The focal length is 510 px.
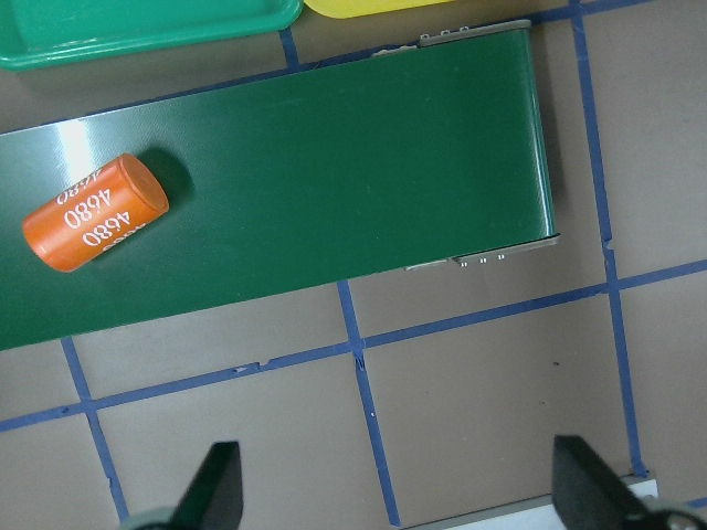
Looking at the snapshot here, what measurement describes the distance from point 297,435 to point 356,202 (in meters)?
0.23

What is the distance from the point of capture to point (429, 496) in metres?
0.49

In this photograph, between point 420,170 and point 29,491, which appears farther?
point 29,491

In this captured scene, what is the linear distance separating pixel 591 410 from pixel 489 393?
10.0 centimetres

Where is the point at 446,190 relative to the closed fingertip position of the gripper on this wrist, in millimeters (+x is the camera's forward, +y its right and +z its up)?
(213, 54, 112)

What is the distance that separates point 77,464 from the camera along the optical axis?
471 mm

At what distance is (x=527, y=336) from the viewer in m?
0.47

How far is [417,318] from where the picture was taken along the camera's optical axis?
1.514 feet

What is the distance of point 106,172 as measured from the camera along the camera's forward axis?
0.34 metres

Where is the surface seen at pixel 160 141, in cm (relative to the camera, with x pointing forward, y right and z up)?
(36.1, -13.7, 8.7)

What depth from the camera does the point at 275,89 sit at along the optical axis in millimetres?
357

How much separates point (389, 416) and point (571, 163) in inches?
10.95

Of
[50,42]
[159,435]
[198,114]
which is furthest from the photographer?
[159,435]

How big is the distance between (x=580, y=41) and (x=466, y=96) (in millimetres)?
143

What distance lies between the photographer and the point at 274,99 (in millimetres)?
358

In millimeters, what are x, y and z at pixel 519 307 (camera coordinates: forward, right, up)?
(464, 148, -38)

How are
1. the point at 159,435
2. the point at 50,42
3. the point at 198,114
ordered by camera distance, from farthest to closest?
the point at 159,435
the point at 50,42
the point at 198,114

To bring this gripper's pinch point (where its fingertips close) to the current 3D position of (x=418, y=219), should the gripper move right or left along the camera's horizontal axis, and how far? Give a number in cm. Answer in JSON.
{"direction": "right", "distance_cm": 3.4}

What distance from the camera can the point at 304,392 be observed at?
0.47 m

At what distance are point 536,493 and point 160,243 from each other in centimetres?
41.4

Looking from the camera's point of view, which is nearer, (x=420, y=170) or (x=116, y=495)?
(x=420, y=170)

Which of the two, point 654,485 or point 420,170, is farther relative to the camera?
point 654,485

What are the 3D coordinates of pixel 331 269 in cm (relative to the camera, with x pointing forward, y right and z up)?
(37.7, -1.8, -0.4)

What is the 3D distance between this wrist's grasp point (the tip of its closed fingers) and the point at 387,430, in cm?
33.3

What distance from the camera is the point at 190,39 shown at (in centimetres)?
39.0

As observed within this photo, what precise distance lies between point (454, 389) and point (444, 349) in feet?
0.13

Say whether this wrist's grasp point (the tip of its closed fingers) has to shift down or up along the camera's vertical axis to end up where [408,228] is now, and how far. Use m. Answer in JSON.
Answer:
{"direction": "up", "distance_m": 0.085}
